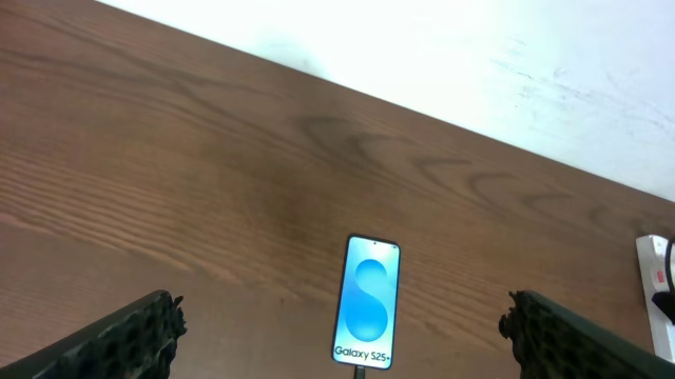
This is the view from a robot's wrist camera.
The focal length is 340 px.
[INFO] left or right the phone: right
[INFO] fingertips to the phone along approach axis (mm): 273
